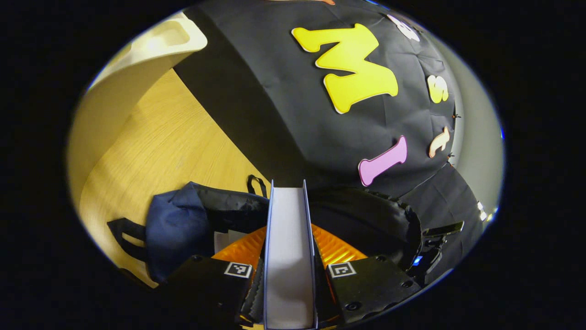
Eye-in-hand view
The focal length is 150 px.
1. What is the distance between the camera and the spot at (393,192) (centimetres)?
approx. 74.5 cm
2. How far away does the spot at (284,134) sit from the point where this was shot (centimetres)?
approx. 44.4 cm
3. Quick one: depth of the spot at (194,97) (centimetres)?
approx. 30.3 cm
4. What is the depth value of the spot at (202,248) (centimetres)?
approx. 13.6 cm
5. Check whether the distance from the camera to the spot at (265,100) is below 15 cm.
no
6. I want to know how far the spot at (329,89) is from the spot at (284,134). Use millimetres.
approx. 217 mm
